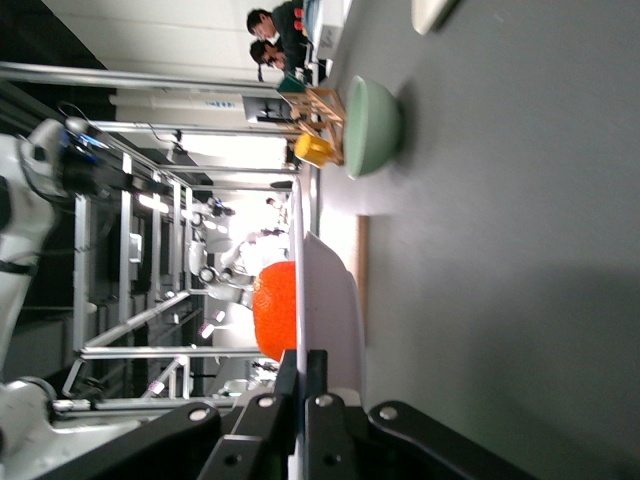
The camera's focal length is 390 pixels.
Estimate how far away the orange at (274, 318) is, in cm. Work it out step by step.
True size ~ 5.9 cm
Edge pixels: (274, 263), (274, 359)
Apparent size = 359 - 263 = 96 px
Depth = focal length * true size / apparent size = 390 * 5.9 / 96 = 24.0 cm
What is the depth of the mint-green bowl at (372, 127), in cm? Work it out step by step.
True size ~ 11.3 cm
Edge pixels: (368, 173), (376, 83)
Apparent size = sqrt((376 - 368)**2 + (173 - 83)**2) = 90 px
Depth = focal length * true size / apparent size = 390 * 11.3 / 90 = 49.0 cm
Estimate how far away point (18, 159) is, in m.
0.621
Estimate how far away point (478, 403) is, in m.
0.297
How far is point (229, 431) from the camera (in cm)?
11.1
